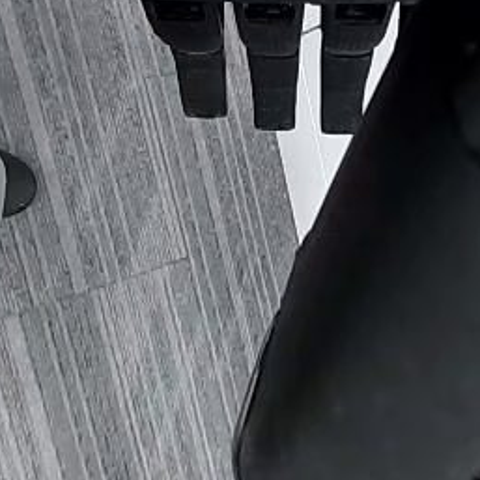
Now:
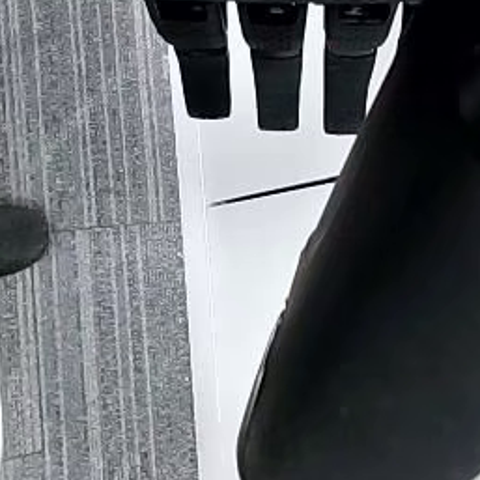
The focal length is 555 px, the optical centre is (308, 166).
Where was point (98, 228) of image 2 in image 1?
hidden
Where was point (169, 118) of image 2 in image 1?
out of view
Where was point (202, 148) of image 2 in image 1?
out of view
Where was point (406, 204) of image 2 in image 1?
on the gripper
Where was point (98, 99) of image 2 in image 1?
out of view
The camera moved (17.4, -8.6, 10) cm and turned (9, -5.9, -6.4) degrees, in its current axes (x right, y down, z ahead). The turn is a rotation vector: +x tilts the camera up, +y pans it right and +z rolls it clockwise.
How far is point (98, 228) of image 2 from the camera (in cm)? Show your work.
Same point in image 1: hidden, so can't triangulate
Depth ≈ 58.1 cm
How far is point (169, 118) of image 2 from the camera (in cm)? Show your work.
Same point in image 1: out of view, so can't triangulate
Depth ≈ 62.7 cm
